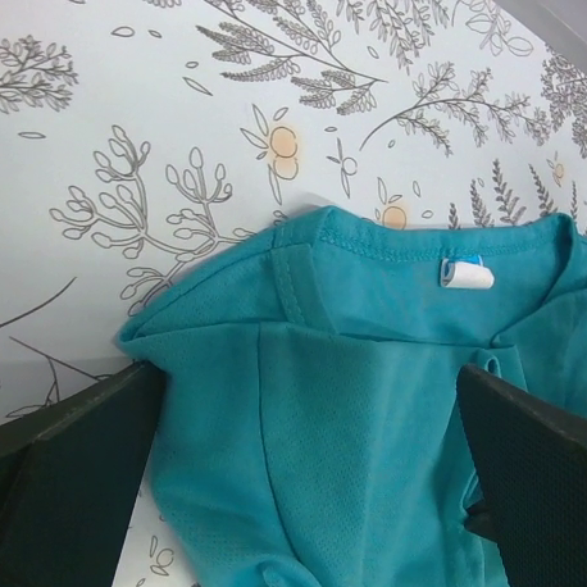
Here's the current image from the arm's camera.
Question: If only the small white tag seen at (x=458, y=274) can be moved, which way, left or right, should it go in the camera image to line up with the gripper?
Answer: Left

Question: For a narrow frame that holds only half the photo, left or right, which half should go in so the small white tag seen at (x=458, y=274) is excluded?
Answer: Left

